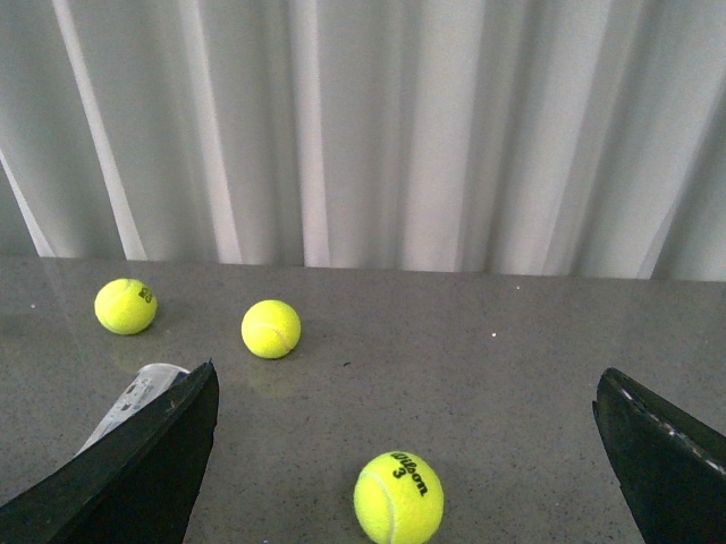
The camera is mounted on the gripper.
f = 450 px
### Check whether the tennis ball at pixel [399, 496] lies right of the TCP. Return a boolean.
true

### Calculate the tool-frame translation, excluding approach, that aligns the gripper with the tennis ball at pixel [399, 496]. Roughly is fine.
2 centimetres to the right and 22 centimetres down

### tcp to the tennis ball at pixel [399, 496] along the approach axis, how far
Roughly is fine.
12 centimetres

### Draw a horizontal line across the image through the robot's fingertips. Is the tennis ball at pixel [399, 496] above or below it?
below

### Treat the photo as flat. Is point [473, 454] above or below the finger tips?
below

